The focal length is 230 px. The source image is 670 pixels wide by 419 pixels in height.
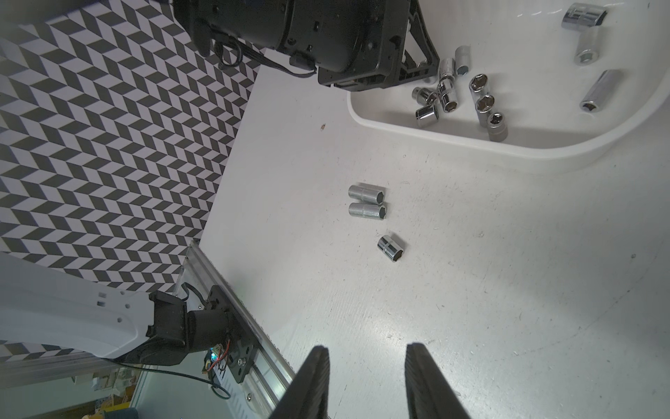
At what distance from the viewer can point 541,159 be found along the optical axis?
0.143 m

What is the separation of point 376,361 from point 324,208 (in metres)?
0.183

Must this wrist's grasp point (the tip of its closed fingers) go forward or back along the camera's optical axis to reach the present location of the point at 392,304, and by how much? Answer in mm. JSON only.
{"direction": "forward", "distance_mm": 149}

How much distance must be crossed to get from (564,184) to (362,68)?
0.176 metres

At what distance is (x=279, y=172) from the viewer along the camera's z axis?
412 mm

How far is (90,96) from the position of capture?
0.424 m

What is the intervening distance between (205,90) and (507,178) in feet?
2.052

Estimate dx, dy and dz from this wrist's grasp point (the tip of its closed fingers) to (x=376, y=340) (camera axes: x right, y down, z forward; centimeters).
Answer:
(2.8, 7.0, 15.1)

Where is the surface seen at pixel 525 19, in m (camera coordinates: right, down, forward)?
(0.168, -0.172, 0.219)

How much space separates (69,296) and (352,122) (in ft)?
1.242

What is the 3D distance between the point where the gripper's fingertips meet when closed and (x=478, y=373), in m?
0.154

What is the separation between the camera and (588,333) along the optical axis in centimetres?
15.8

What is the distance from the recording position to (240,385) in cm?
36.4

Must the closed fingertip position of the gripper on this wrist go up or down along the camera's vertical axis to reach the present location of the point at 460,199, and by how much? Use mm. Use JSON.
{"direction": "up", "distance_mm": 66}

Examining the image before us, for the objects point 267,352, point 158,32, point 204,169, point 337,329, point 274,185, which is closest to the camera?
point 337,329

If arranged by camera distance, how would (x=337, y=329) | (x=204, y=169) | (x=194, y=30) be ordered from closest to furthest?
(x=194, y=30) → (x=337, y=329) → (x=204, y=169)

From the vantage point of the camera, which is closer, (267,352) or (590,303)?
(590,303)

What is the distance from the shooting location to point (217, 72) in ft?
1.798

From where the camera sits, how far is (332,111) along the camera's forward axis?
0.357 metres

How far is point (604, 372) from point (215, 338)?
0.448 metres

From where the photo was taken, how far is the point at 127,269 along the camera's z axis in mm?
545

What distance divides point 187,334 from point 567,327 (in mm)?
437

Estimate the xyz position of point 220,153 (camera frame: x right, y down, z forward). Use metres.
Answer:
(-0.321, -0.152, 0.603)

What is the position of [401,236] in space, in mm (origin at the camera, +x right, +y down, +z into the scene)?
(61, 20, 251)

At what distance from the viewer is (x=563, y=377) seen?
6.30 inches

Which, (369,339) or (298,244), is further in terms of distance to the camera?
(298,244)

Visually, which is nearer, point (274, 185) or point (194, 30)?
point (194, 30)
